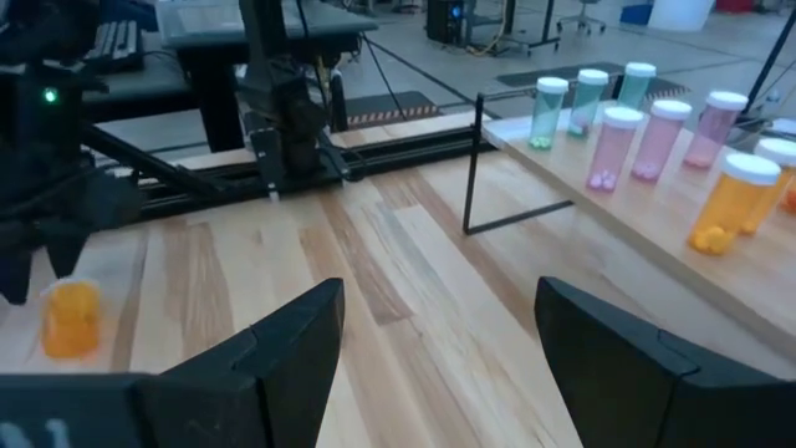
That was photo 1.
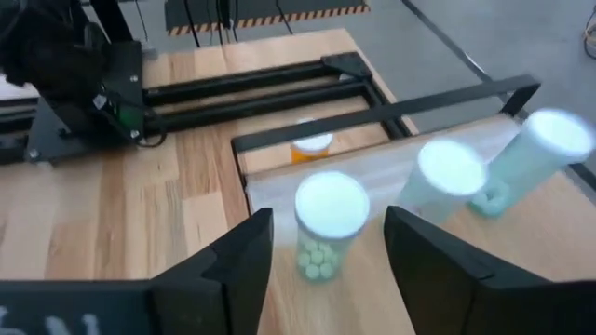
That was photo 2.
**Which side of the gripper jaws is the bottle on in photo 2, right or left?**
Right

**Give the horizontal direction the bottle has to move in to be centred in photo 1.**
Left

